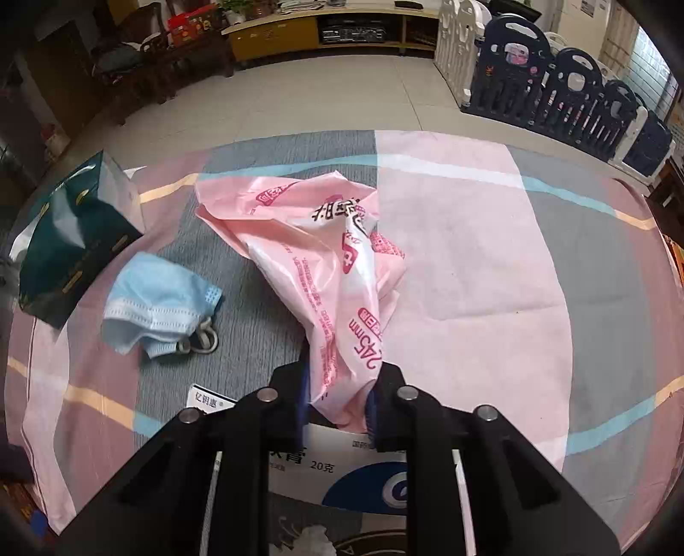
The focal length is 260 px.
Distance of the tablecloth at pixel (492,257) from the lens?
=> 14.7 centimeters
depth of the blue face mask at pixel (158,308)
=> 11.5 centimeters
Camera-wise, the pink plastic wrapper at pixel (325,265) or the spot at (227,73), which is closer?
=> the pink plastic wrapper at pixel (325,265)
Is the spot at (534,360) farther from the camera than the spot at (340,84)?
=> no
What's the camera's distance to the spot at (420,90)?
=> 109.1 centimeters
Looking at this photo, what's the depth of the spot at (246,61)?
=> 138.0 centimeters
